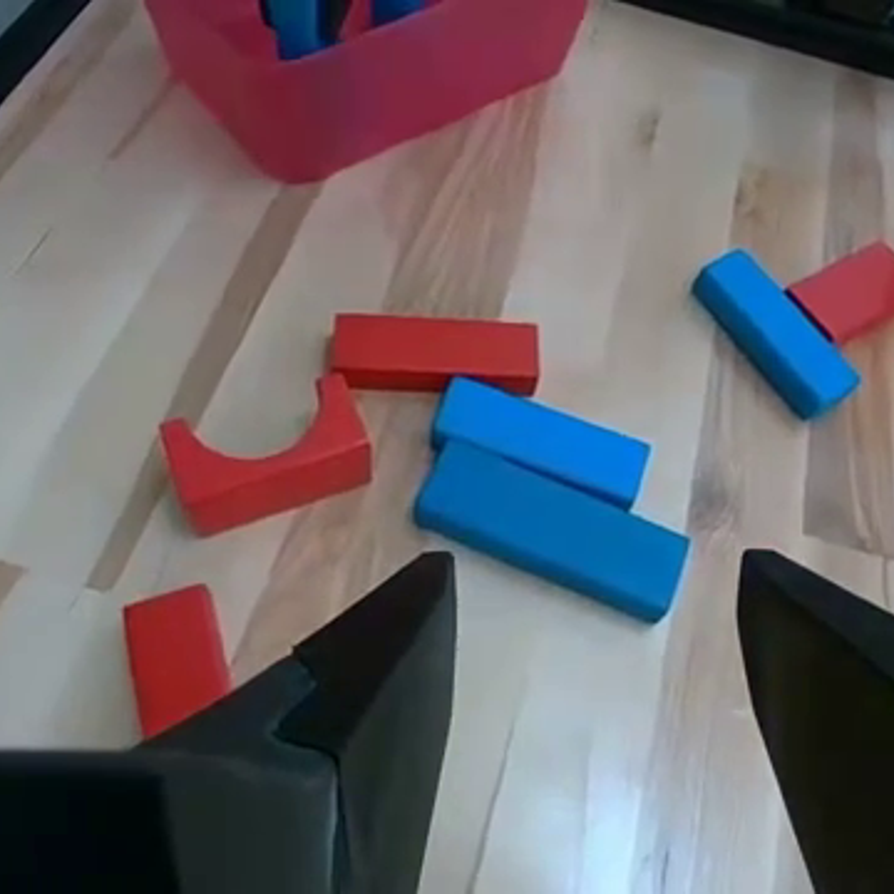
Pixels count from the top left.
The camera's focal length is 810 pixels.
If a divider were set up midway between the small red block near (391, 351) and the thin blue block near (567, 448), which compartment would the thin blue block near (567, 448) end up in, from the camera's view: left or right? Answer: Right
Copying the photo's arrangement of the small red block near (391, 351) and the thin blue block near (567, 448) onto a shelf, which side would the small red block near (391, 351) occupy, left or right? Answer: Left
